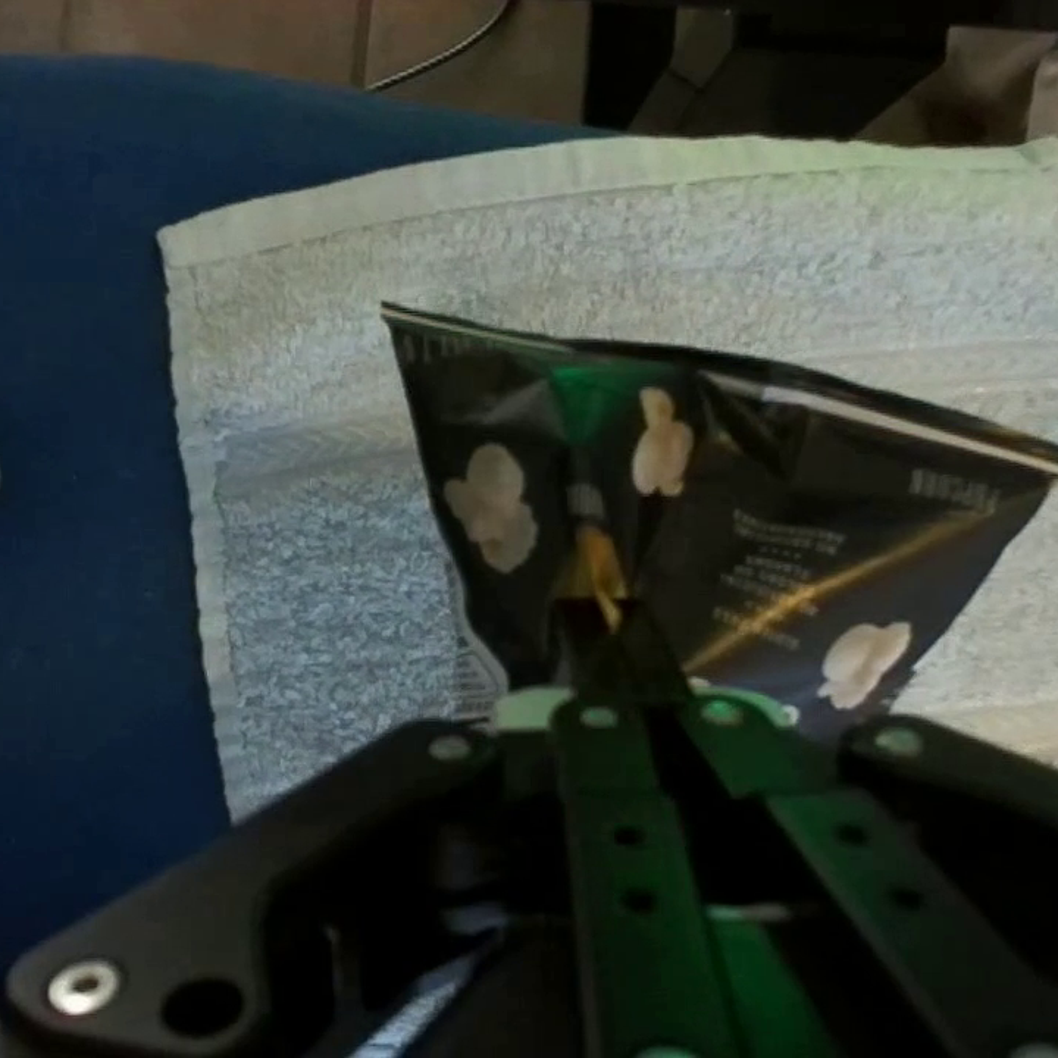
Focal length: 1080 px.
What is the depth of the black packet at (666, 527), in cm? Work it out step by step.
Physical span ≈ 8.8 cm
Opposite edges: (430, 488), (982, 581)
Span in the image = √((982 − 430)² + (581 − 488)²) = 560 px
Depth = focal length × physical span ÷ span in the image = 1080 × 8.8 ÷ 560 = 17.0 cm
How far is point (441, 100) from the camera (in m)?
1.03
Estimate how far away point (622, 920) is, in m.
0.09
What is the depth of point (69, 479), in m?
0.26
